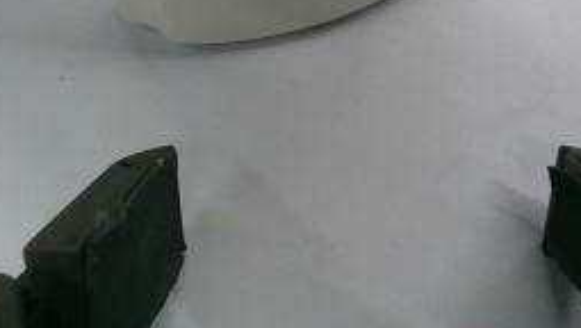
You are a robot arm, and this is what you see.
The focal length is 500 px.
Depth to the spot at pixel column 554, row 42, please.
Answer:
I'd estimate 12.3 cm.
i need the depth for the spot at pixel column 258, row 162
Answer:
That's 11.4 cm.
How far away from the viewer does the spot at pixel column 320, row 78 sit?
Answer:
About 12.2 cm from the camera.
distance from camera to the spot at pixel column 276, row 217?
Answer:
It's 10.7 cm away.
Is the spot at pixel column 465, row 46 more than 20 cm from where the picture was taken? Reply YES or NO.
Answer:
NO
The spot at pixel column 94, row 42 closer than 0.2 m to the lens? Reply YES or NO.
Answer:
YES
